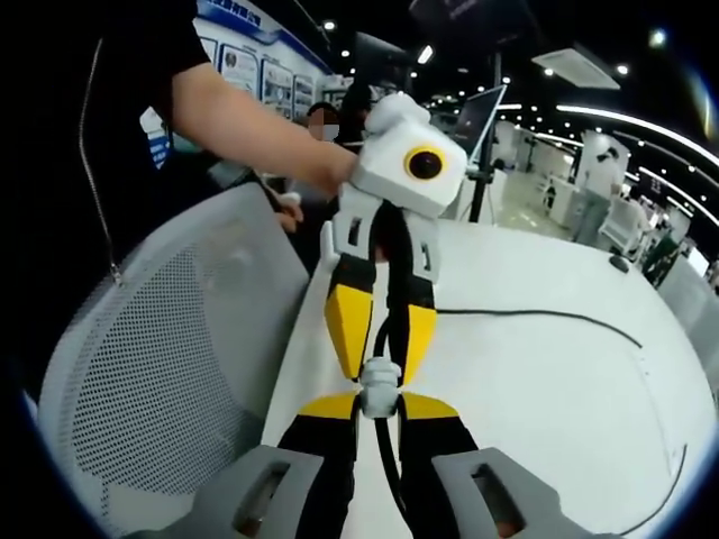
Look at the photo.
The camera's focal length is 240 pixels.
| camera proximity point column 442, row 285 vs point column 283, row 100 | Point column 442, row 285 |
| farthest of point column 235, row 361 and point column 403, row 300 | Point column 235, row 361 |
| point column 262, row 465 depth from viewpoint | 4 cm |
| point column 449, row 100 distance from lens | 382 cm |
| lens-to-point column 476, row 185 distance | 66 cm |
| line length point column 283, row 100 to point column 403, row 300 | 341 cm |
